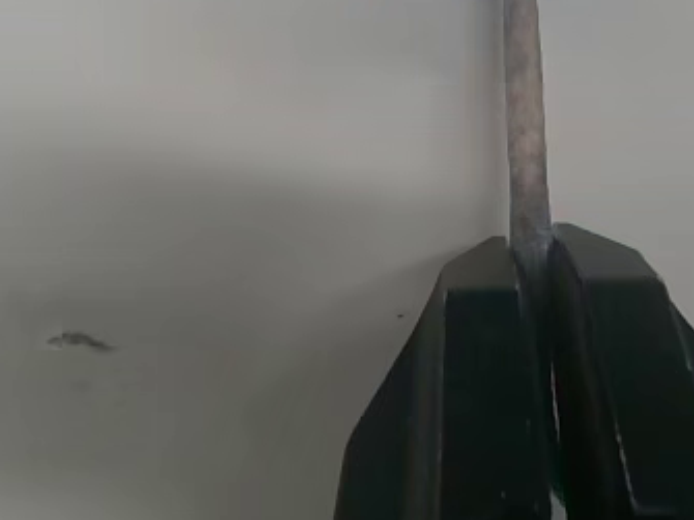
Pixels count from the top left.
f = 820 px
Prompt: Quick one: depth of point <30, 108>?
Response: 0.106 m.

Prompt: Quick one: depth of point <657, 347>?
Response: 0.068 m.

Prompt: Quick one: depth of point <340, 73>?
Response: 0.108 m.

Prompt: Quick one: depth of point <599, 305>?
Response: 0.072 m.

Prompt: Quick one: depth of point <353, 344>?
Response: 0.103 m.

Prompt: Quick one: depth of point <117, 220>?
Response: 0.104 m.

